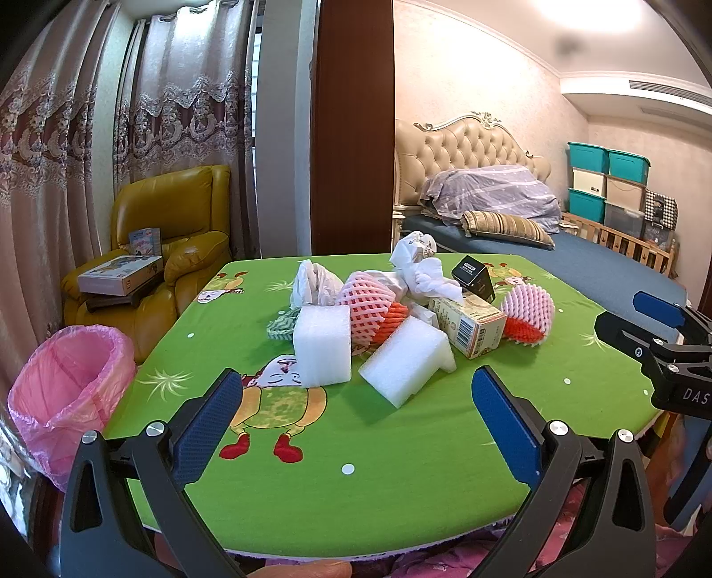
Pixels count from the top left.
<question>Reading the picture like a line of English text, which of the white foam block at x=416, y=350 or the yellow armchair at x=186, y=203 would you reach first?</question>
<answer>the yellow armchair</answer>
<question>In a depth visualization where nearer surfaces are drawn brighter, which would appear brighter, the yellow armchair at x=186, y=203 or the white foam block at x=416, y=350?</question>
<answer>the white foam block</answer>
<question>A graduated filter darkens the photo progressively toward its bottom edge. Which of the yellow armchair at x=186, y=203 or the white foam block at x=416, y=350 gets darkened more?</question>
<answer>the white foam block</answer>
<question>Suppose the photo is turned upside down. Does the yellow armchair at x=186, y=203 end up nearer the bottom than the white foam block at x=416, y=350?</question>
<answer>yes</answer>
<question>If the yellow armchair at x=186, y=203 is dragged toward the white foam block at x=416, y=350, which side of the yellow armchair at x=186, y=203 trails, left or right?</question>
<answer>left</answer>
